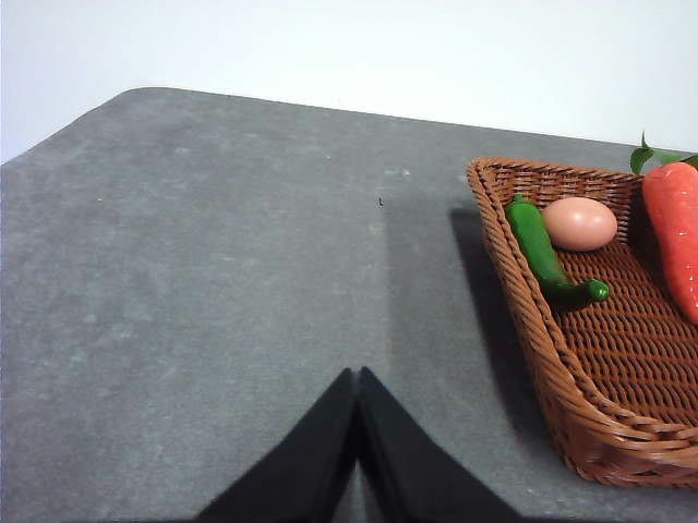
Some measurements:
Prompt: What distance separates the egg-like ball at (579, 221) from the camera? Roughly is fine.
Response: I'd estimate 39 centimetres.

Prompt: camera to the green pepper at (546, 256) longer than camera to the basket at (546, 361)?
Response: Yes

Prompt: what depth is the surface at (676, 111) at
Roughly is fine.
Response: 71 centimetres from the camera.

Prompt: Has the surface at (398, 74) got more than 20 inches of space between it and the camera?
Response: Yes

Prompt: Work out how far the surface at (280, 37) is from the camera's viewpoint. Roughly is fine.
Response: About 67 centimetres.

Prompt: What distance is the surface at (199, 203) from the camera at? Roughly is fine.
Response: About 43 centimetres.

